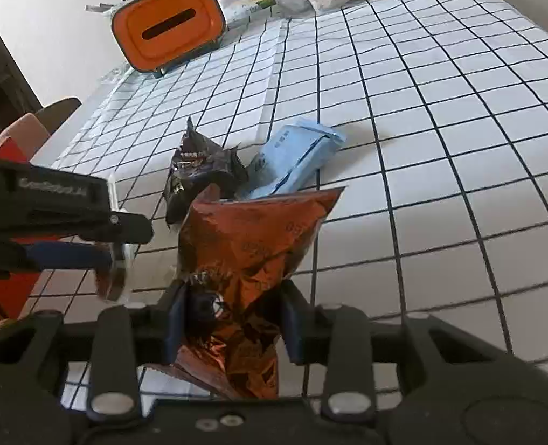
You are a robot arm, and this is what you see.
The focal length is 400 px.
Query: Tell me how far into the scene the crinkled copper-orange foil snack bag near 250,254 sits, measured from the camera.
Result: 12.7 centimetres
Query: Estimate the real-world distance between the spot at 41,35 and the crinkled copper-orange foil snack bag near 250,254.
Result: 130.1 centimetres
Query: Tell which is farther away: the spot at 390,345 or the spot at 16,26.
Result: the spot at 16,26
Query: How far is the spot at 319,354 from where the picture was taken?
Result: 9.5 centimetres
